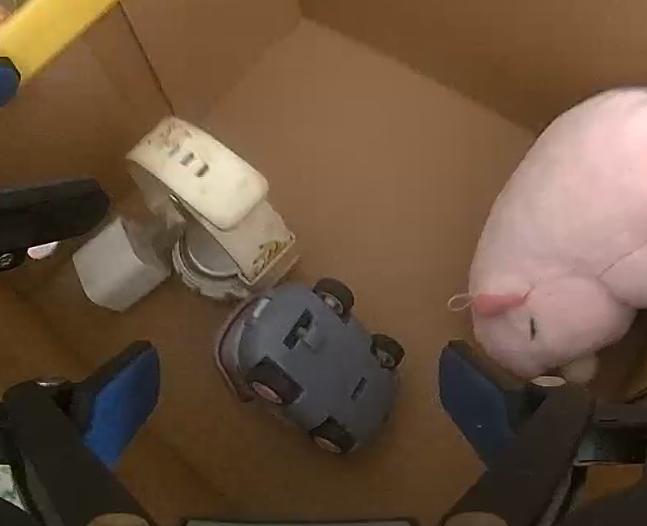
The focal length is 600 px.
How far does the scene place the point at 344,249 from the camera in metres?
0.261

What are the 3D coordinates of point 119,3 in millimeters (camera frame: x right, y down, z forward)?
(-77, -98, 207)

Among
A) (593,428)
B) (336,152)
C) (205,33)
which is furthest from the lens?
(336,152)

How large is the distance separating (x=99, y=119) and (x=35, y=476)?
0.654 ft

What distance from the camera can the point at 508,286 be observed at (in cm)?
19.6

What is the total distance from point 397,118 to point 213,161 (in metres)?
0.129

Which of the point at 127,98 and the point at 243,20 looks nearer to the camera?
the point at 127,98

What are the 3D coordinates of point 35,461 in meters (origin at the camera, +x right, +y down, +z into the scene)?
(-0.036, 0.026, 0.068)

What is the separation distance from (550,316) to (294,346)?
0.274 ft

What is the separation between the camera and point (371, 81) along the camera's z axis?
292 mm

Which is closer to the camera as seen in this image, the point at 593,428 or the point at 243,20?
the point at 593,428

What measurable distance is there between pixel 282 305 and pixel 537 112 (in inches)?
5.79

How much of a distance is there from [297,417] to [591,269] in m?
0.105

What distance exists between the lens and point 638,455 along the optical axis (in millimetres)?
79

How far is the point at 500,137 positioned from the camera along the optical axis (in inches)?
10.62

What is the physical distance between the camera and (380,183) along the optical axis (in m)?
0.271

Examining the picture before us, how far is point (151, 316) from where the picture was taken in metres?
0.256

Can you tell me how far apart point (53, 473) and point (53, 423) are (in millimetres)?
15

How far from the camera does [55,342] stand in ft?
0.765

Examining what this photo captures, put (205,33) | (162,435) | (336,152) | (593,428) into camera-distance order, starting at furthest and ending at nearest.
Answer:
(336,152)
(205,33)
(162,435)
(593,428)

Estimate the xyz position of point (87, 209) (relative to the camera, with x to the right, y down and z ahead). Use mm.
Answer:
(-66, -14, 161)

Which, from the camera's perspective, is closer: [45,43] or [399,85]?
[45,43]

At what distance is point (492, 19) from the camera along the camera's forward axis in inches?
8.71
